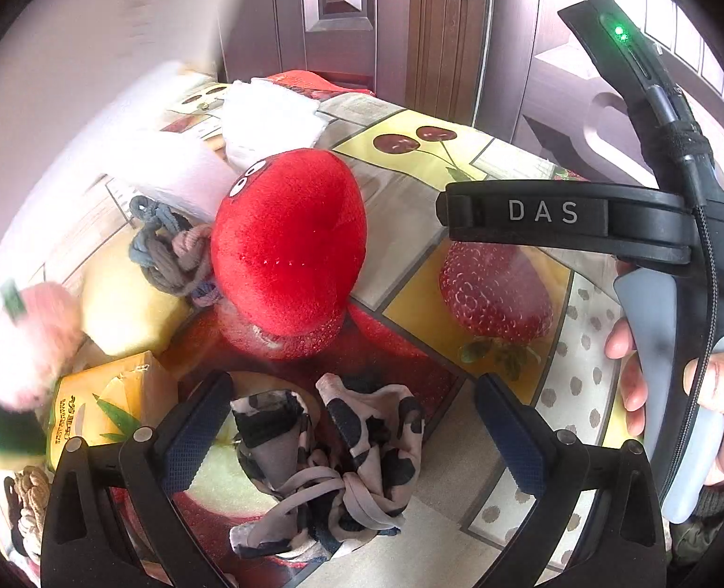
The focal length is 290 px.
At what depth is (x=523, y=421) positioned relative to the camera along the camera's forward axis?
0.072 metres

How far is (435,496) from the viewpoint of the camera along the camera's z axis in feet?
0.279

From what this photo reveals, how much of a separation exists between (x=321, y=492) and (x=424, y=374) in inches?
2.54

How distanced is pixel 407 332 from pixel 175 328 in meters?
0.111

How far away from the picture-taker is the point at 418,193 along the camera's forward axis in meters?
0.181

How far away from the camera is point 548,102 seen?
323 mm

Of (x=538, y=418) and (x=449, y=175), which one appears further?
(x=449, y=175)

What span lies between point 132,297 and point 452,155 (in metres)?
0.239

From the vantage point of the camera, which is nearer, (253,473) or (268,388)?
(253,473)

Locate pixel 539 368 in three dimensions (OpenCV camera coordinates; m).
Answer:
(0.083, 0.035, 0.114)

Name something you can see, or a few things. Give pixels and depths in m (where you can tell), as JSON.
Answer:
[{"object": "pink plush", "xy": [25, 337]}, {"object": "braided rope", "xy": [29, 497]}, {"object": "red plush toy", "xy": [288, 248], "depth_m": 0.080}, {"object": "yellow carton", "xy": [105, 417]}, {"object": "grey-brown knotted sock", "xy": [170, 253], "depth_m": 0.096}, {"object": "yellow sponge", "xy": [123, 309], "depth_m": 0.097}]

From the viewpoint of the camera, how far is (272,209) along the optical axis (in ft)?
0.250

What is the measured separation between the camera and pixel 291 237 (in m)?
0.080

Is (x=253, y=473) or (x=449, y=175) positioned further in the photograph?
(x=449, y=175)

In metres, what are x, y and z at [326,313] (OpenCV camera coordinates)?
(-0.012, 0.007, 0.099)

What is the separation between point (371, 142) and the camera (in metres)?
0.223

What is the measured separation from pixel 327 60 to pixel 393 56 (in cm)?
20.0

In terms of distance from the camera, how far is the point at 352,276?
4.20 inches
